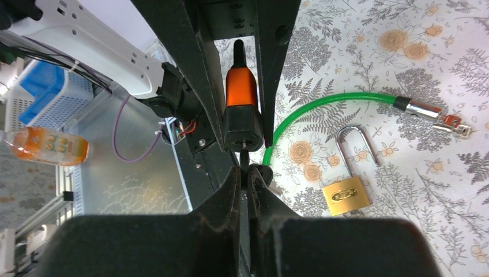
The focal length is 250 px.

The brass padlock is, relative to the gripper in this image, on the right.
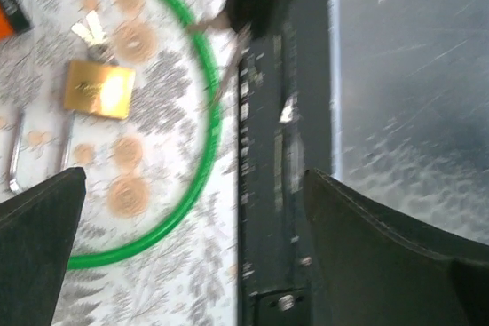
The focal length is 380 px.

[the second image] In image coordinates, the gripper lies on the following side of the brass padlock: right.
